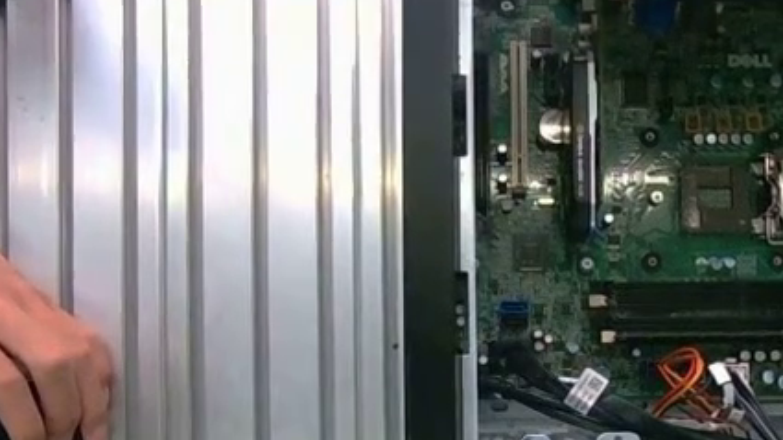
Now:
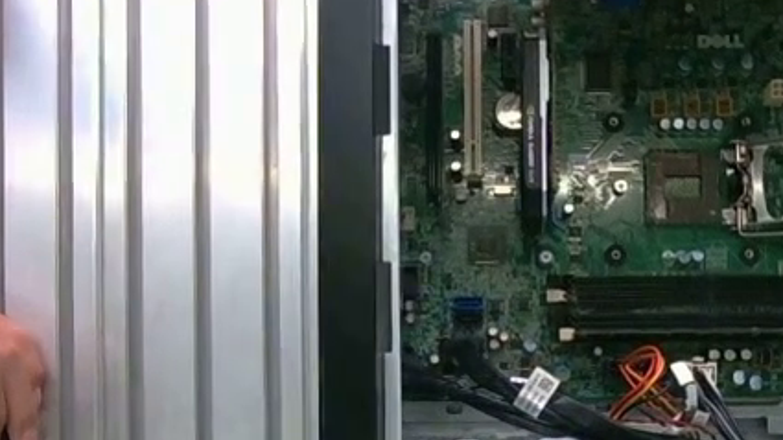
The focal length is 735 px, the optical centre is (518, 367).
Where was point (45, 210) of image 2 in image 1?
[110, 217]
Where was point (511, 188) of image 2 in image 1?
[554, 199]
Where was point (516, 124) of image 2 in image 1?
[560, 138]
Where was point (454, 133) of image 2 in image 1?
[501, 147]
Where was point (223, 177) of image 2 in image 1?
[280, 188]
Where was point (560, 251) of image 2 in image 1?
[600, 258]
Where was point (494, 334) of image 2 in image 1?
[539, 336]
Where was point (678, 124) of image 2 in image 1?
[711, 139]
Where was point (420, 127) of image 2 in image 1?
hidden
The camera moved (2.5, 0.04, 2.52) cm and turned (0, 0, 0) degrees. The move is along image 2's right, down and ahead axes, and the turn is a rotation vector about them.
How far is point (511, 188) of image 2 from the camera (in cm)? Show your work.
Match in image 1: (554, 199)
Lens distortion: small
Corrected for the turn = (554, 199) rotated by (0, 0, 0) degrees = (554, 199)
Shift in x = 554 − 511 = 43 px
Pixels from centre = 554 − 518 = 36 px
Depth = (focal length × move right − pixels from centre × move ahead) / shift = (735 × 2.5 − 36 × 2.52) / 43 = (1837.5 − 90.72) / 43 = 1746.78 / 43 = 40.6 cm
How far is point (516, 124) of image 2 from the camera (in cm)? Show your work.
Match in image 1: (560, 138)
Lens distortion: small
Corrected for the turn = (560, 138) rotated by (0, 0, 0) degrees = (560, 138)
Shift in x = 560 − 516 = 44 px
Pixels from centre = 560 − 518 = 42 px
Depth = (focal length × move right − pixels from centre × move ahead) / shift = (735 × 2.5 − 42 × 2.52) / 44 = (1837.5 − 105.84) / 44 = 1731.66 / 44 = 39.4 cm
